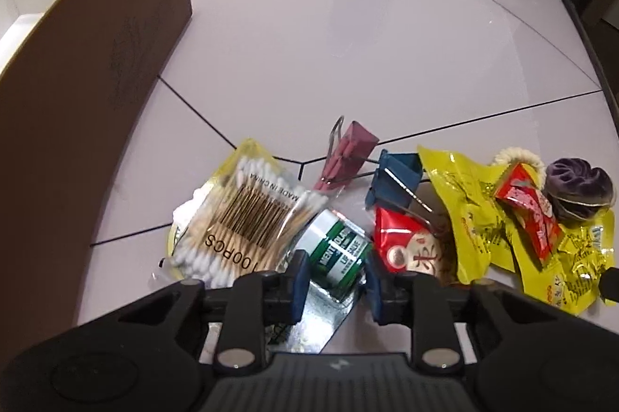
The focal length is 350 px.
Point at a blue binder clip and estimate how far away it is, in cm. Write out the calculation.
Position in the image: (399, 172)
Edge pixels: (388, 208), (402, 153)
Span in pixels = sqrt((402 - 388)**2 + (208 - 153)**2) = 57 px
Real span ~ 3.3 cm
Distance = focal length * real span / span in pixels = 350 * 3.3 / 57 = 20.3 cm
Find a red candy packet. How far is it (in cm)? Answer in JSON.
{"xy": [516, 191], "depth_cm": 20.4}
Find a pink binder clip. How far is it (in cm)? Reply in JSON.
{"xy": [344, 161], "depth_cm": 19.2}
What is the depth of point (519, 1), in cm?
39.3
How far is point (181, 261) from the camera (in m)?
0.16
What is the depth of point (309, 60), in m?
0.27
